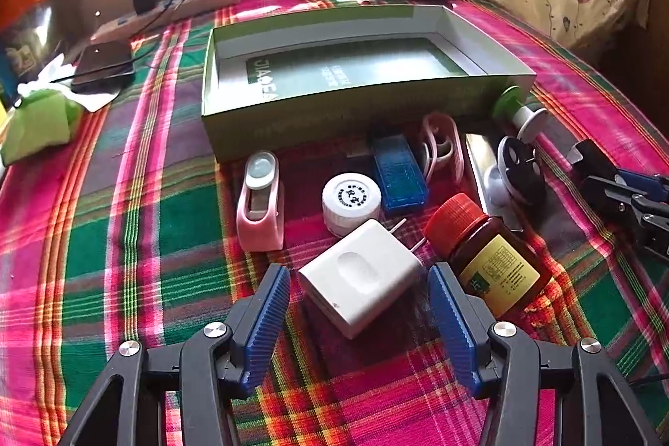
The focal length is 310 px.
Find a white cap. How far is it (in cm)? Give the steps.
Position in the image: (351, 196)
Edges: (323, 215), (377, 186)
Size in pixels = sqrt((377 - 323)^2 + (215 - 186)^2) = 61 px
Actual size ≈ 2.8 cm
Distance = focal length * actual size / size in pixels = 310 * 2.8 / 61 = 14.2 cm
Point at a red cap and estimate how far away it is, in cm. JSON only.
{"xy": [456, 219], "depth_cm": 12.4}
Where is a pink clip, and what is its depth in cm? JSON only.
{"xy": [439, 136], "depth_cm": 17.6}
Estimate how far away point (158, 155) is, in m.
0.174
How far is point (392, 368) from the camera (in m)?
0.108
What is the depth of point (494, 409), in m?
0.050
